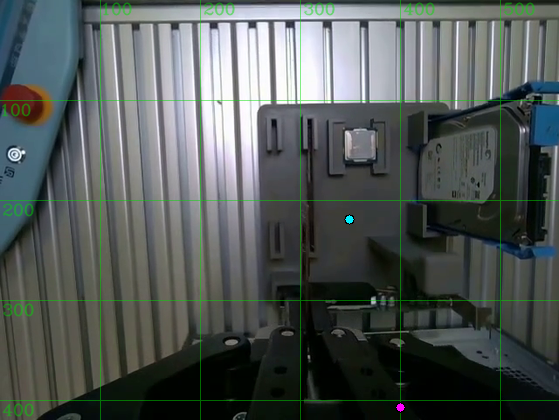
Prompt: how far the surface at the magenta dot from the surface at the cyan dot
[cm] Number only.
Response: 30.9

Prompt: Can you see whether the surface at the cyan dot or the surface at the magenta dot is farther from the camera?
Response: surface at the cyan dot

